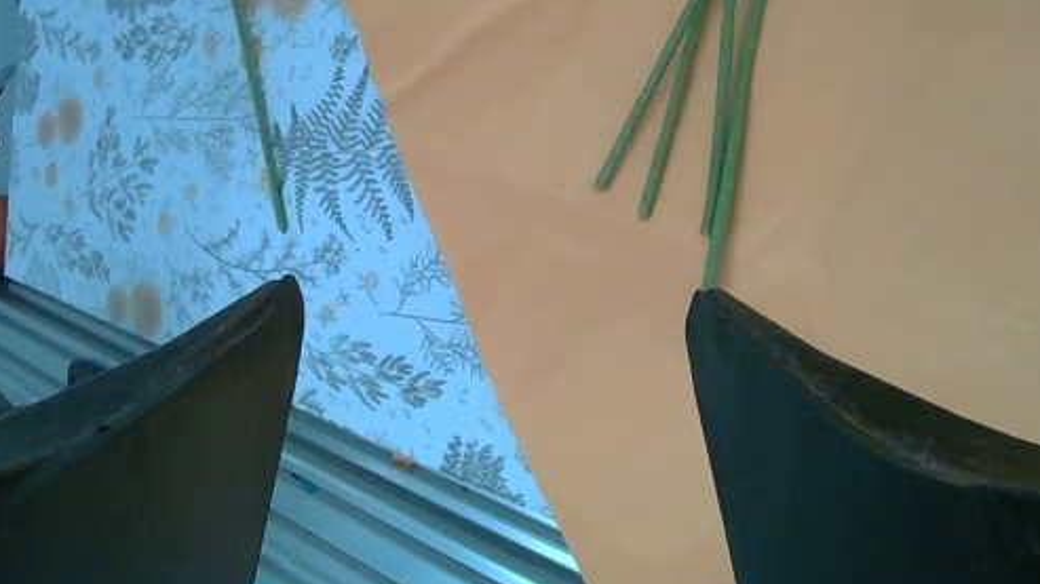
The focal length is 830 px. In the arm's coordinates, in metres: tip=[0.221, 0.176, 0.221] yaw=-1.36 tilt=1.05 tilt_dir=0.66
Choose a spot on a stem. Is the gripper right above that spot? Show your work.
Stem: at (724, 205)
Where the gripper would land: (832, 260)
Gap right in the image ≈ -0.041 m
Gap up in the image ≈ 0.021 m
Image right, in the arm's axes = (cos(yaw), sin(yaw)) = (cos(-1.36), sin(-1.36)) = (0.209, -0.978)
Image up, in the arm's axes = (-sin(yaw), cos(yaw)) = (0.978, 0.209)
Move = gap right × image right + gap up × image up = -0.041 × (0.209, -0.978) + 0.021 × (0.978, 0.209) = (0.012, 0.044) m
New position = tip + move = (0.221, 0.176) + (0.012, 0.044) = (0.233, 0.220) m
Distance to move = √(0.012² + 0.044²) = 0.046 m
Lined up (within 0.02 m)? 0.046 ≥ 0.02, so no
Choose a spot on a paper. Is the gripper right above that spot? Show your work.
Paper: at (954, 222)
Where the gripper would land: (832, 260)
Gap right in the image ≈ 0.042 m
Gap up in the image ≈ 0.015 m
Image right, in the arm's axes = (cos(yaw), sin(yaw)) = (cos(-1.36), sin(-1.36)) = (0.209, -0.978)
Image up, in the arm's axes = (-sin(yaw), cos(yaw)) = (0.978, 0.209)
Move = gap right × image right + gap up × image up = 0.042 × (0.209, -0.978) + 0.015 × (0.978, 0.209) = (0.023, -0.038) m
New position = tip + move = (0.221, 0.176) + (0.023, -0.038) = (0.244, 0.138) m
Distance to move = √(0.023² + (-0.038)²) = 0.044 m
Lined up (within 0.02 m)? 0.044 ≥ 0.02, so no
